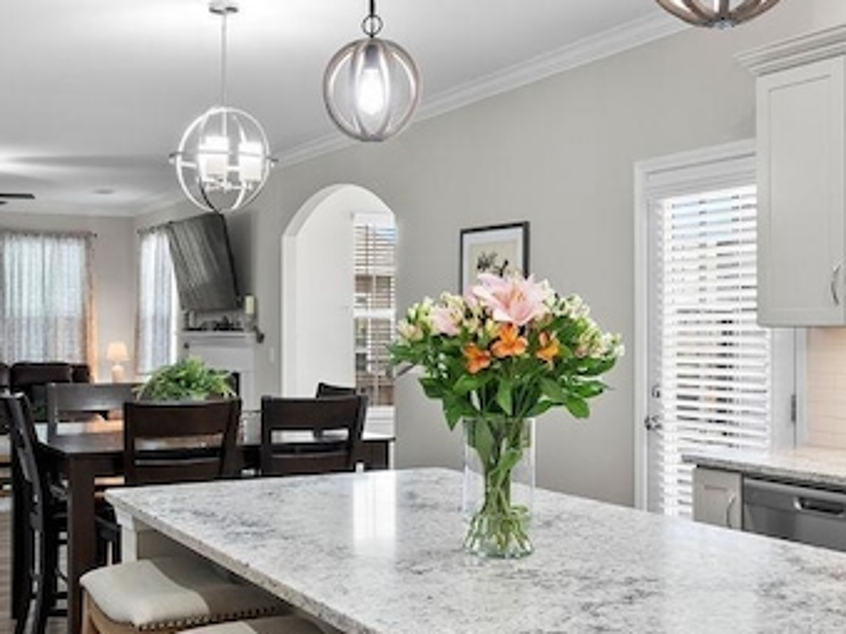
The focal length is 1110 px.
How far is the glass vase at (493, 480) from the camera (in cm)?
197.0
